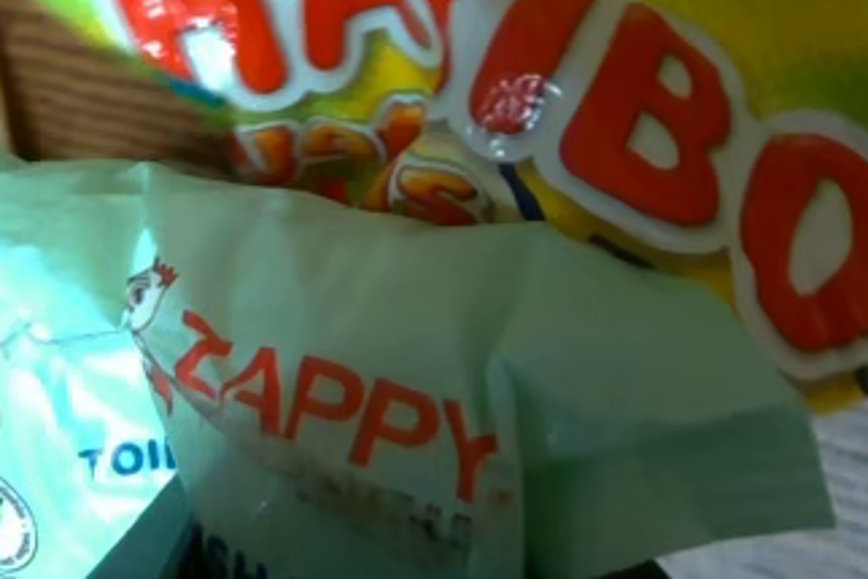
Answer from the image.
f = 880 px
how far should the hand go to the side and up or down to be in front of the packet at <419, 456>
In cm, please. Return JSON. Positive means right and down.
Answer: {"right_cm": 0, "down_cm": -2}
